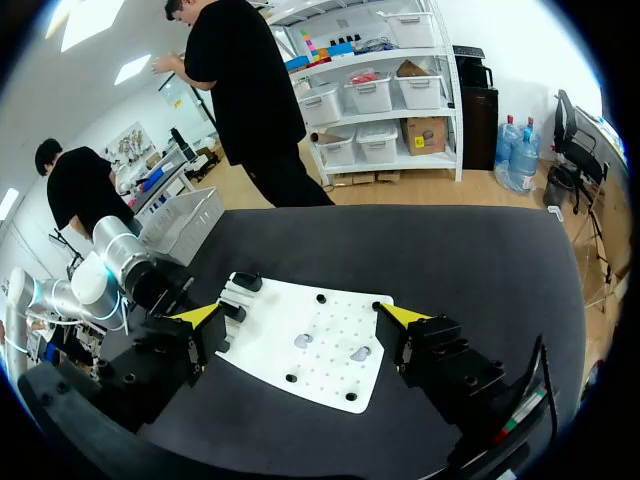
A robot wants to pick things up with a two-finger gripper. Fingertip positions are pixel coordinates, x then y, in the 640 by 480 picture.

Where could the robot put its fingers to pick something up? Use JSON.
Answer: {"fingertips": [[232, 330], [259, 304]]}

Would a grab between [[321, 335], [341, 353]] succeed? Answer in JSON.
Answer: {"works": false, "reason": "misses"}

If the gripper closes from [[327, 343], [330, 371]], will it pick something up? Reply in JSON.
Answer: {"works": false, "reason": "misses"}

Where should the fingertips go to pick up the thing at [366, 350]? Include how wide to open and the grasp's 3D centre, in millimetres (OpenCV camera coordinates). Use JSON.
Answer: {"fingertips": [[352, 347], [374, 363]], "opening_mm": 35, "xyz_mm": [66, 143, 211]}

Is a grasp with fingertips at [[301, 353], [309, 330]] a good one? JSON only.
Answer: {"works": true}

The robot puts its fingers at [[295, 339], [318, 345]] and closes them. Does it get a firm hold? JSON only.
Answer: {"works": true}

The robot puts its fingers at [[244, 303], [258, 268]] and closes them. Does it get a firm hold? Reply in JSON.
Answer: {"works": true}

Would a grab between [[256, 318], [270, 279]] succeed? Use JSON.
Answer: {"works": false, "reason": "slips"}

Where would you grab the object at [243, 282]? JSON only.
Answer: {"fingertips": [[232, 288], [272, 278]]}

